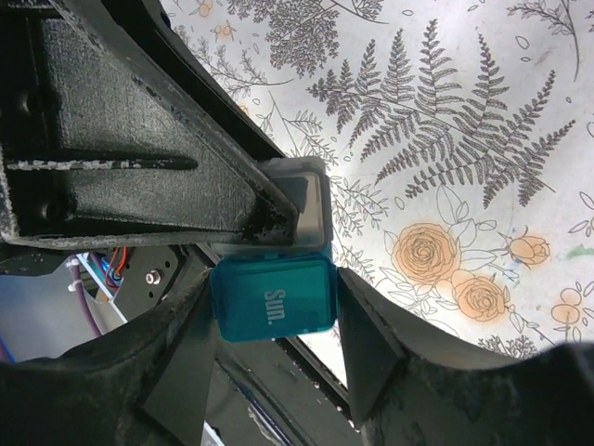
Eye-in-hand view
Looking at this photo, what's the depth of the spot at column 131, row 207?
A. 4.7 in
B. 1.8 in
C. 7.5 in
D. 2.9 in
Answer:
A
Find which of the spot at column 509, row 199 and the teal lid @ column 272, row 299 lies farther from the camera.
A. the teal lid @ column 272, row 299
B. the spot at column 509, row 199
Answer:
B
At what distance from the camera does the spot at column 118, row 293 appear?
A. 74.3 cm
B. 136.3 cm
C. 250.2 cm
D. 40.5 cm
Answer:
D
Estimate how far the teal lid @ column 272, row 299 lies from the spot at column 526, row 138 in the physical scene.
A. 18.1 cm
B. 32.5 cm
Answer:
A
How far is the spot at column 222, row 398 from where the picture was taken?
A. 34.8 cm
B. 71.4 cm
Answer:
A
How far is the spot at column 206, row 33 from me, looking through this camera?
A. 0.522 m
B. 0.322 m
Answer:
B
